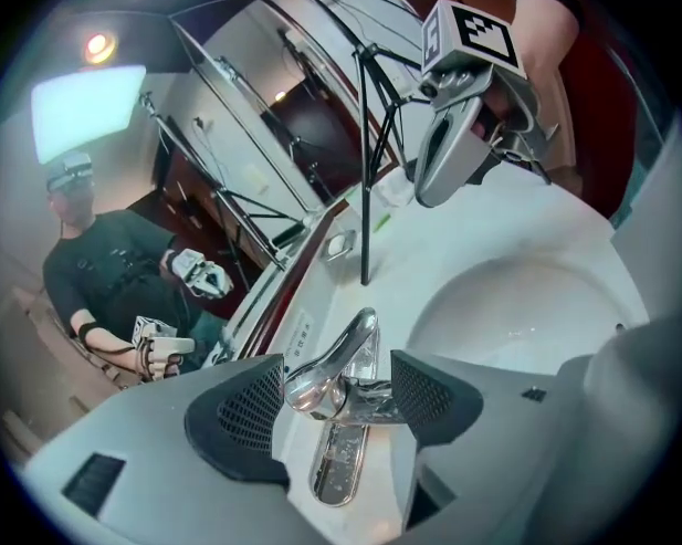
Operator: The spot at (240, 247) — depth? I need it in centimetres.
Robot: 66.7
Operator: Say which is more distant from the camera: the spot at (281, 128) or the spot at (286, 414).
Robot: spot at (281, 128)
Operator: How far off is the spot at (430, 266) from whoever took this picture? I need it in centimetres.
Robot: 29.3
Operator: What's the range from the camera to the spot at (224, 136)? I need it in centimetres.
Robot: 58.9
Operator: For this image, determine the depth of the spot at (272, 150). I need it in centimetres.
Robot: 64.4
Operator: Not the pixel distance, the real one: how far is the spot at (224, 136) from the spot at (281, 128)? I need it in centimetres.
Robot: 33.6
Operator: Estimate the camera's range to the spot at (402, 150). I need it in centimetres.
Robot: 45.1
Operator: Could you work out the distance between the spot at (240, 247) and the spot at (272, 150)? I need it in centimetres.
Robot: 47.7
